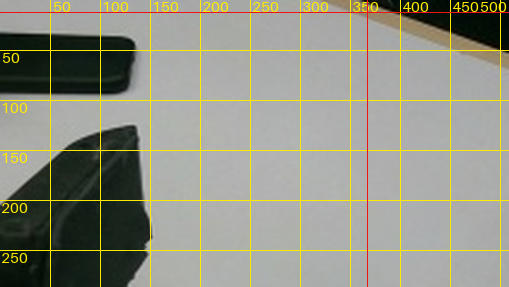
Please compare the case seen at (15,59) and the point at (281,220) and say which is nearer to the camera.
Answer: the point at (281,220)
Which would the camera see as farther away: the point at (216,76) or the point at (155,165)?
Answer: the point at (216,76)
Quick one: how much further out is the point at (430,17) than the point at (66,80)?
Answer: roughly 1718mm
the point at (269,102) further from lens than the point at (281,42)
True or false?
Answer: false
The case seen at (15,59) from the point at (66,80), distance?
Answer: roughly 49mm
